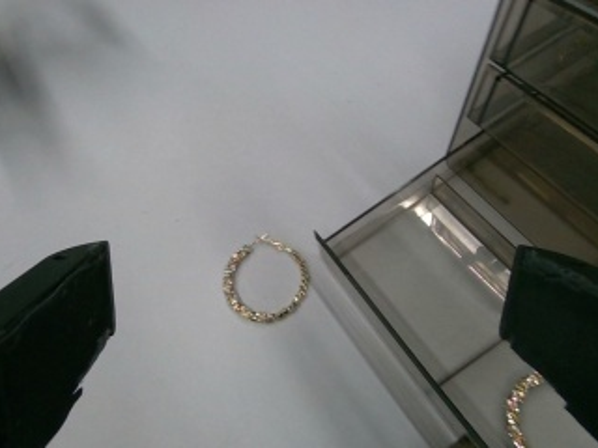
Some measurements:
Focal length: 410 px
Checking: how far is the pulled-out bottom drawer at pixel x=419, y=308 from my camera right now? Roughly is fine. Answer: approximately 8 inches
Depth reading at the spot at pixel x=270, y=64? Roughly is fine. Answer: approximately 11 inches
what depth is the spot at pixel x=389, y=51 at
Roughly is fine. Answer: approximately 10 inches
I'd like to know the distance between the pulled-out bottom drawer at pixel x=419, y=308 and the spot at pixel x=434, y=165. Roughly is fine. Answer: approximately 3 inches
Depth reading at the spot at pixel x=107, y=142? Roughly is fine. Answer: approximately 10 inches
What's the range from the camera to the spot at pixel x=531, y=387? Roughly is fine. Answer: approximately 7 inches
